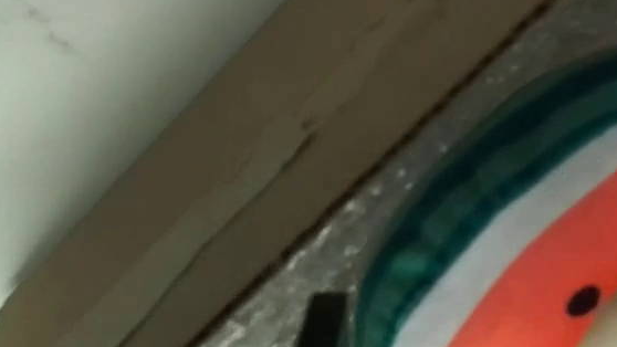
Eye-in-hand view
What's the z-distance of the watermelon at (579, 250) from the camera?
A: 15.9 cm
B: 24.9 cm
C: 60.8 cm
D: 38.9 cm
A
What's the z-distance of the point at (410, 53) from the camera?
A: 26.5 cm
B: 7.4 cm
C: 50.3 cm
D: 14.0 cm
D
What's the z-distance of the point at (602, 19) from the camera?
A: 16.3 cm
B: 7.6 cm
A
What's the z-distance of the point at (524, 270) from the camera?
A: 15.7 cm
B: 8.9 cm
A
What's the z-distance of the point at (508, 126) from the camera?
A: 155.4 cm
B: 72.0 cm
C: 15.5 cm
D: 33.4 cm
C
